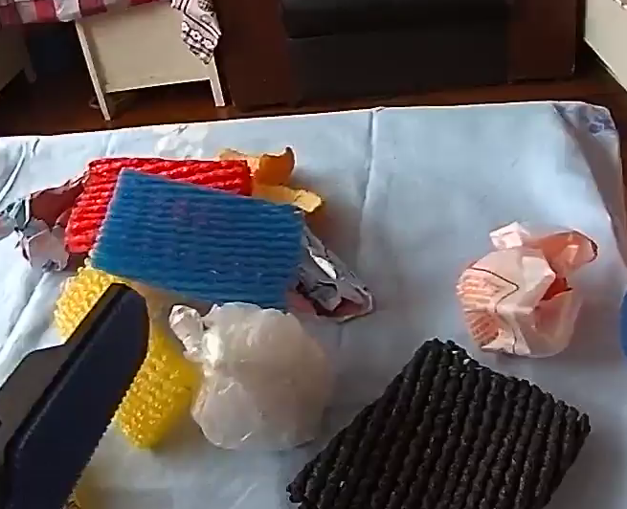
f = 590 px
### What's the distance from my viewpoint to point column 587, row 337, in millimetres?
Point column 587, row 337 lies at roughly 251 millimetres from the camera.

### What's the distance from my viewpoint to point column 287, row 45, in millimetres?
The estimated depth of point column 287, row 45 from the camera is 1392 millimetres.

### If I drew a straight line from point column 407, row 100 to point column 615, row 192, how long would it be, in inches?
Point column 407, row 100 and point column 615, row 192 are 46.2 inches apart.

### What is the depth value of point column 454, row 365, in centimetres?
Looking through the camera, point column 454, row 365 is about 24.3 centimetres away.

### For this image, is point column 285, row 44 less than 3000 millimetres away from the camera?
Yes

